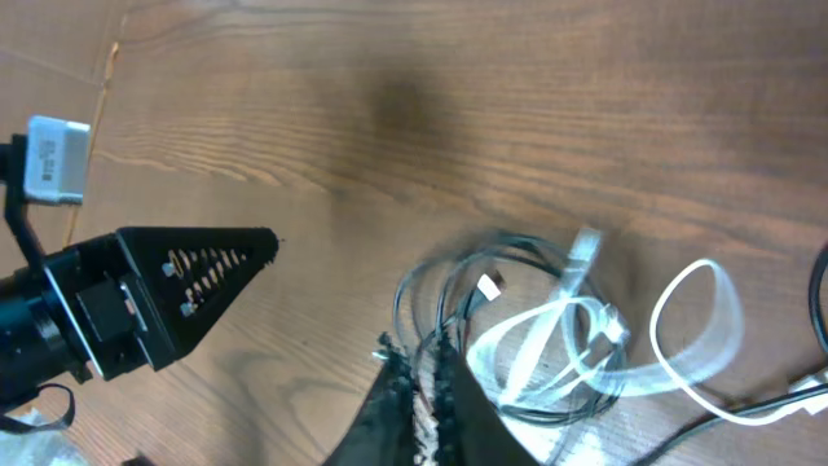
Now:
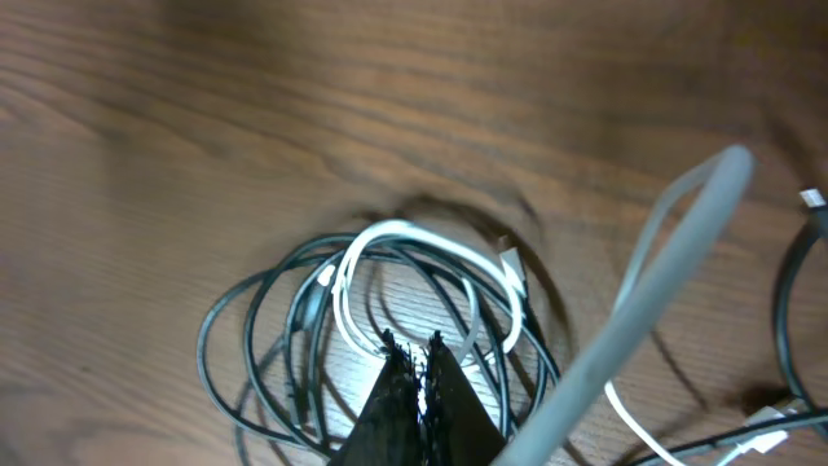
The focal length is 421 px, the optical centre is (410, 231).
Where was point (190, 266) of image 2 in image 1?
[381, 272]
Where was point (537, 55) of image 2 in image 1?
[617, 130]
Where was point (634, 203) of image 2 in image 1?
[693, 224]
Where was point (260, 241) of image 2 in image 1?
[428, 255]
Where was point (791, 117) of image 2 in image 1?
[810, 160]
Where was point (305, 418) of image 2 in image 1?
hidden
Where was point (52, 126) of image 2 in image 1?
[302, 187]
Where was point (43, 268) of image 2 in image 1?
[286, 276]
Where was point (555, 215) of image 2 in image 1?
[635, 233]
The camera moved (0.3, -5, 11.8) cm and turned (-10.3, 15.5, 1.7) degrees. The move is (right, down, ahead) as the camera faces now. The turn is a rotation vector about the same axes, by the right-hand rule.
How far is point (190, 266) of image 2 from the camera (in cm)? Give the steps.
Same point in image 1: (381, 272)
Lens distortion: small
Corrected for the turn = (381, 272) rotated by (10.3, -15.5, -1.7) degrees = (261, 198)
Parallax in x = 261 - 190 = 71 px
Pixels from centre = 261 - 410 = -149 px
Depth = (focal length * move right - pixels from centre * move ahead) / parallax = (421 * 0.3 - (-149) * 11.8) / 71 = (126.3 - (-1758.2)) / 71 = 1884.5 / 71 = 26.5 cm
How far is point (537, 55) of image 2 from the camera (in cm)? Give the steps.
Same point in image 1: (617, 130)
Lens distortion: small
Corrected for the turn = (617, 130) rotated by (10.3, -15.5, -1.7) degrees = (493, 54)
Parallax in x = 493 - 537 = -44 px
Pixels from centre = 493 - 410 = 83 px
Depth = (focal length * move right - pixels from centre * move ahead) / parallax = (421 * 0.3 - 83 * 11.8) / (-44) = (126.3 - 979.4) / (-44) = -853.1 / (-44) = 19.4 cm
